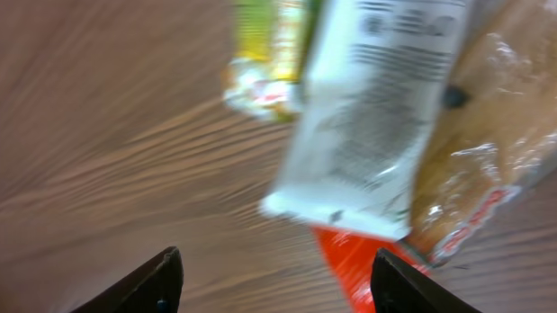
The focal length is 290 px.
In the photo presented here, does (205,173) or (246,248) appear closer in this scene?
(205,173)

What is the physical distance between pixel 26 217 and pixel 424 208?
420mm

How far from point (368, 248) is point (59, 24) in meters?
0.27

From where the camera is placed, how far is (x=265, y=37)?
14.9cm

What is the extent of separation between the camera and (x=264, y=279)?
0.916 feet

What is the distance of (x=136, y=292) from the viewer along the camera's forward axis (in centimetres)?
6.6

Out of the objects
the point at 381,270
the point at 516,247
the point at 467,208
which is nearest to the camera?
the point at 381,270

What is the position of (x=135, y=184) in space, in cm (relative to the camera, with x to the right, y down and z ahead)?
(-13.3, 2.6, 26.8)

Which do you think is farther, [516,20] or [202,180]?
[202,180]

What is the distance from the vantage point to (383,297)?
8.5cm

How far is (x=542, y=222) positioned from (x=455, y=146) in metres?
0.12

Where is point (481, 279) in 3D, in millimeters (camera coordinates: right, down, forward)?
(152, 92, 218)

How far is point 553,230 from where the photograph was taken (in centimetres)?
18.9

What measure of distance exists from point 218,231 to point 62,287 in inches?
11.39

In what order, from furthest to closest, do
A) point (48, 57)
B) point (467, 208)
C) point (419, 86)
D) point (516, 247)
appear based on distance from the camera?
1. point (48, 57)
2. point (516, 247)
3. point (467, 208)
4. point (419, 86)

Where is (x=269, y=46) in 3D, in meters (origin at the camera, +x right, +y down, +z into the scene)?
(-0.005, -0.055, 0.147)

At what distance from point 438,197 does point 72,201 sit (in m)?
0.34

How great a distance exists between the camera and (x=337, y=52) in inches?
4.91

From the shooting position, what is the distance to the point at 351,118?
126 mm

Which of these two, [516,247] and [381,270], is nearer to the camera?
[381,270]

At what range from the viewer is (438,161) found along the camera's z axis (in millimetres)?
134

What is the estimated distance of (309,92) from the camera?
0.14 m
